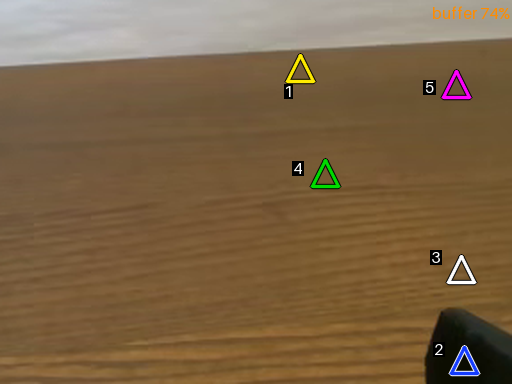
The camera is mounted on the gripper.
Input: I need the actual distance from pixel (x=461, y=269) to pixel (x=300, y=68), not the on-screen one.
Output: 29.7 centimeters.
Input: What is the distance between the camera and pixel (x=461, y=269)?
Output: 38.8 centimeters.
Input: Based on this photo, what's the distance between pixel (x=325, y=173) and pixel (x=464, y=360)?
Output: 36.9 centimeters.
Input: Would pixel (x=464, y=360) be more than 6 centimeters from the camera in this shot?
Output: Yep.
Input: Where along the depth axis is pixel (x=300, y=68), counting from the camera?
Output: 61.6 centimeters.
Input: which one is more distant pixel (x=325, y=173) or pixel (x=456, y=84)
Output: Pixel (x=456, y=84).
